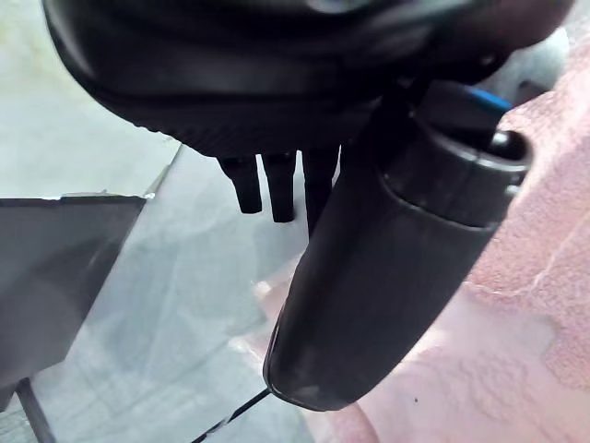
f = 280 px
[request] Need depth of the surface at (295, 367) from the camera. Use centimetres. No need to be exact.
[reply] 7 cm
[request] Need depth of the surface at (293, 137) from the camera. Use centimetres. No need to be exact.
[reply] 7 cm
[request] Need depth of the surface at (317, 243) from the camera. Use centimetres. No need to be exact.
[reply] 6 cm
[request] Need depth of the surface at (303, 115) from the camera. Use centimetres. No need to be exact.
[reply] 6 cm
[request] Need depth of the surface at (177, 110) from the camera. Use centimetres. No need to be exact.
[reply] 6 cm
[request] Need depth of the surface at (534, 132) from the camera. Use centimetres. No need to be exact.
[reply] 13 cm
